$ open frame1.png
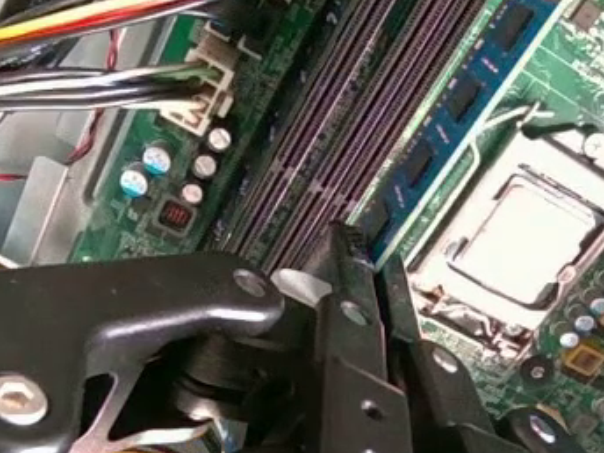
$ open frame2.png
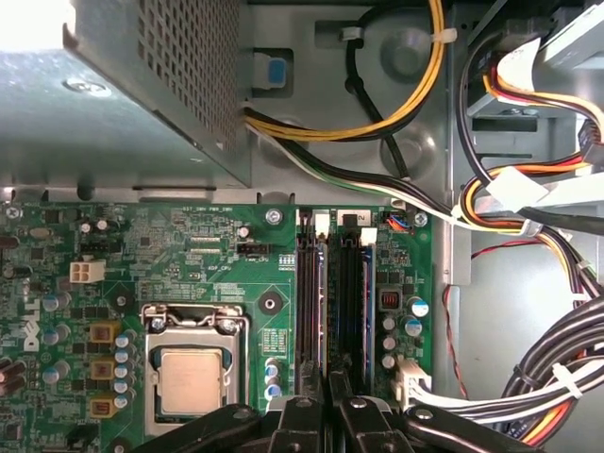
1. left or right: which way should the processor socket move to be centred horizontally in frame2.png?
right
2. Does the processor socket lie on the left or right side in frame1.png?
right
